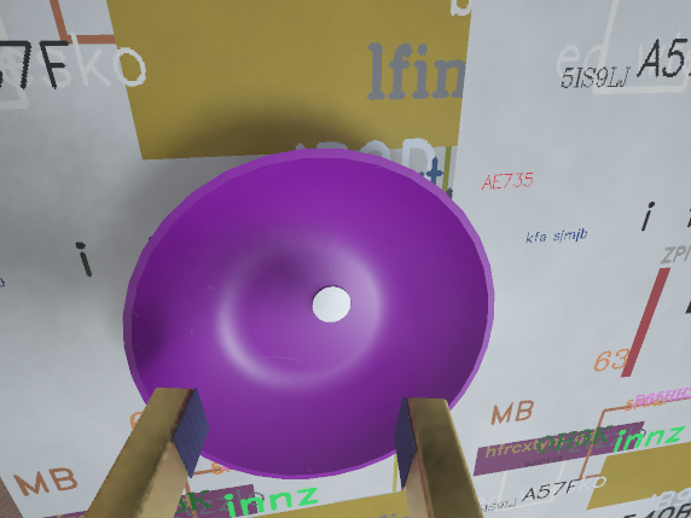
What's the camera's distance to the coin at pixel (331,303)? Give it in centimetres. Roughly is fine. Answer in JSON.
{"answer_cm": 16}
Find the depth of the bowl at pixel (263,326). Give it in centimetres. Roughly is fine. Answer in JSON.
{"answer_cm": 16}
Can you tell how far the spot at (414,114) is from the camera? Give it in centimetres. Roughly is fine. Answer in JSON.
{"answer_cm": 15}
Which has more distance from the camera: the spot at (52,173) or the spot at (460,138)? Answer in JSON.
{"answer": "spot at (460,138)"}
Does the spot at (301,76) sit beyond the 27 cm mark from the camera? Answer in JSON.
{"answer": false}
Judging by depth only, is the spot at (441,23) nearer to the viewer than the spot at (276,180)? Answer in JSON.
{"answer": false}
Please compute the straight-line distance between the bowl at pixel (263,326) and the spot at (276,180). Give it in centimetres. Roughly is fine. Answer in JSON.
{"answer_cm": 8}
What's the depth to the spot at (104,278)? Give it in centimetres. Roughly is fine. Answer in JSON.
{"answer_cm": 14}
